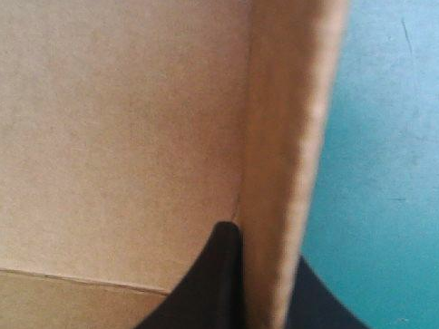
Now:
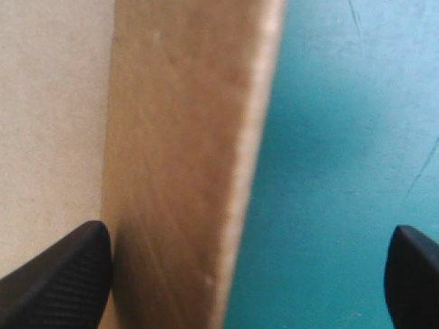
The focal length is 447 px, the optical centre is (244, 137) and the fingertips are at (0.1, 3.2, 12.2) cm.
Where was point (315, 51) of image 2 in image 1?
[369, 66]
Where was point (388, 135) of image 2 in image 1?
[438, 145]
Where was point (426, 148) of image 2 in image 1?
out of view
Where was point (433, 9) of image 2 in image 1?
out of view
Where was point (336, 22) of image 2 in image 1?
[389, 40]
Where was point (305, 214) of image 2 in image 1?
[356, 219]
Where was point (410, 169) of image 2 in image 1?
out of view
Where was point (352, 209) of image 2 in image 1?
[402, 216]
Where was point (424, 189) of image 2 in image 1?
out of view
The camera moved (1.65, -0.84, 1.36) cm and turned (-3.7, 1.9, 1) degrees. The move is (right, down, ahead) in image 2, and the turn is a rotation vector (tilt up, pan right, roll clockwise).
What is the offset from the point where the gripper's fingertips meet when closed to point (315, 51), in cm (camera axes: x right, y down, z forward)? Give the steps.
Match in image 1: (369, 66)
Lens distortion: small
Corrected for the turn = (369, 66) rotated by (3.7, -1.9, -1) degrees = (353, 35)
Shift in x = 353 - 315 = 38 px
Pixels from centre = 353 - 244 = 109 px
Depth = (focal length · move right - pixels from centre · move ahead) / shift = (447 · 1.65 - 109 · 1.36) / 38 = (737.55 - 148.24) / 38 = 589.31 / 38 = 15.5 cm
Right of the camera = (x - centre x) · depth / focal length = (315 - 244) · 15.5 / 447 = 2.5 cm
Down from the camera = (y - centre y) · depth / focal length = (51 - 137) · 15.5 / 447 = -3.0 cm
From the fingertips = (right, down, depth) - fingertips = (2.5, -3.0, 15.5) - (0.1, 3.2, 12.2) = (2.4, -6.2, 3.3) cm
Between the fingers? no
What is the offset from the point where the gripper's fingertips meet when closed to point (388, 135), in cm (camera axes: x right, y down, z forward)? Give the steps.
Match in image 1: (438, 145)
Lens distortion: small
Corrected for the turn = (438, 145) rotated by (3.7, -1.9, -1) degrees = (421, 113)
Shift in x = 421 - 388 = 33 px
Pixels from centre = 421 - 244 = 177 px
Depth = (focal length · move right - pixels from centre · move ahead) / shift = (447 · 1.65 - 177 · 1.36) / 33 = (737.55 - 240.72) / 33 = 496.83 / 33 = 15.1 cm
Right of the camera = (x - centre x) · depth / focal length = (388 - 244) · 15.1 / 447 = 4.9 cm
Down from the camera = (y - centre y) · depth / focal length = (135 - 137) · 15.1 / 447 = -0.1 cm
From the fingertips = (right, down, depth) - fingertips = (4.9, -0.1, 15.1) - (0.1, 3.2, 12.2) = (4.8, -3.3, 2.9) cm
Between the fingers? no
